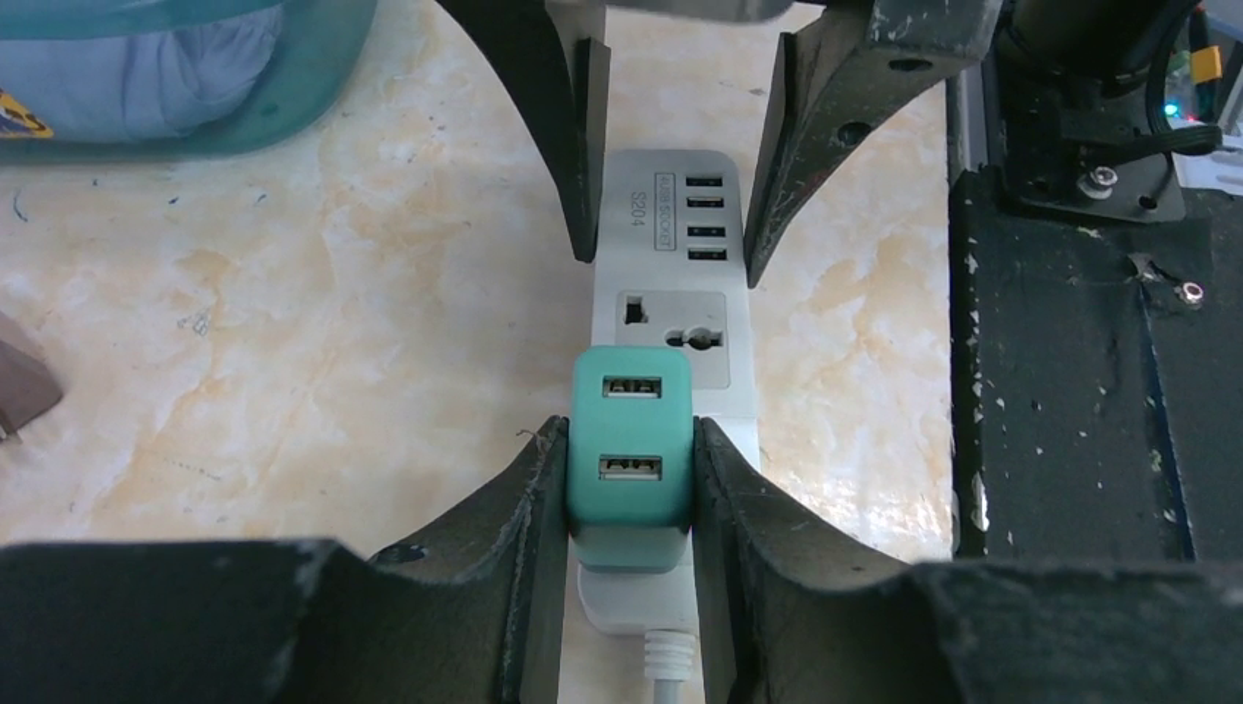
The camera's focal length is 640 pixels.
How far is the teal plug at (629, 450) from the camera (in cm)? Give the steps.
Actual span ~ 4.9 cm
Endpoints: (627, 571), (632, 348)
Span in the image = sqrt((632 - 627)**2 + (571 - 348)**2) = 223 px
Depth = focal length * actual span / span in the image = 640 * 4.9 / 223 = 14.1 cm
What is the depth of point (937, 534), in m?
0.197
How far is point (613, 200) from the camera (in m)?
0.217
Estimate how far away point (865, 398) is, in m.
0.218
